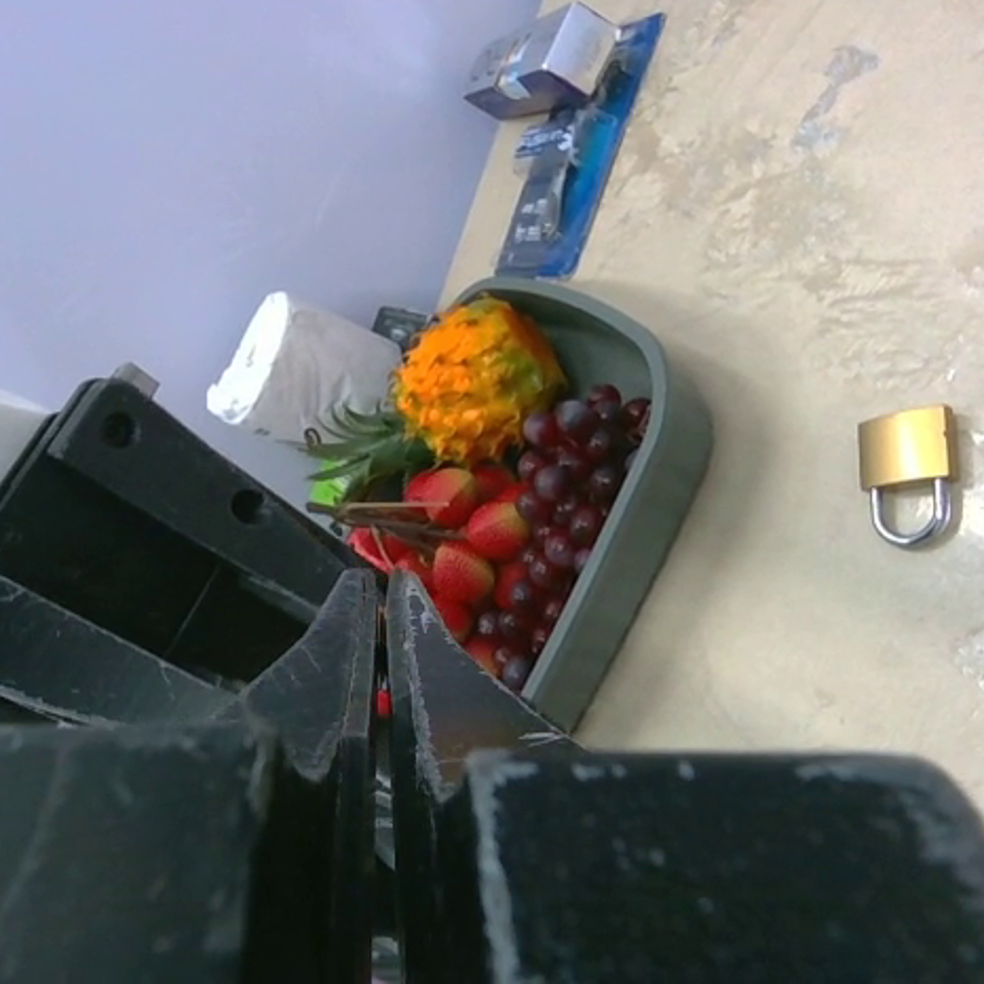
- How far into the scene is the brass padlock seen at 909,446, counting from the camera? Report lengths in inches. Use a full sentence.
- The z-distance from the camera to the brass padlock seen at 909,446 is 13.6in.
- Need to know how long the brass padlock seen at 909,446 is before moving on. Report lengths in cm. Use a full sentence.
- The physical length of the brass padlock seen at 909,446 comes to roughly 5.7cm.
